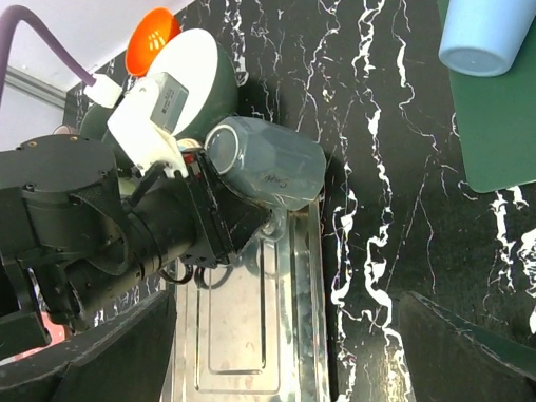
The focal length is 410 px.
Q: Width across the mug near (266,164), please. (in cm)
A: roughly 7.7 cm
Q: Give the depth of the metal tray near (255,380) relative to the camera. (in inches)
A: roughly 18.0 in
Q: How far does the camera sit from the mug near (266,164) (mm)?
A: roughly 376 mm
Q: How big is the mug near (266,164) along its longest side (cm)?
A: roughly 12.1 cm
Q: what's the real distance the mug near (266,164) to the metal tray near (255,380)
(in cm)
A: roughly 23.7 cm
